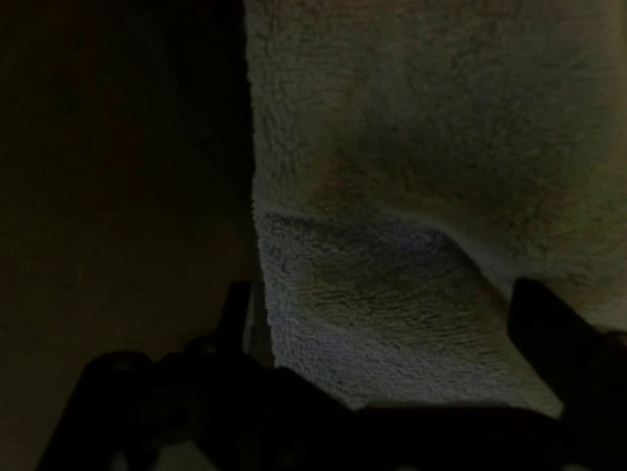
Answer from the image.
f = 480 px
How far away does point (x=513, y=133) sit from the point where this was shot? Approx. 14.0 centimetres.
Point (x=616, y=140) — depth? Approx. 14.0 centimetres.
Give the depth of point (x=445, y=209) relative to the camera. Approx. 15.4 centimetres.
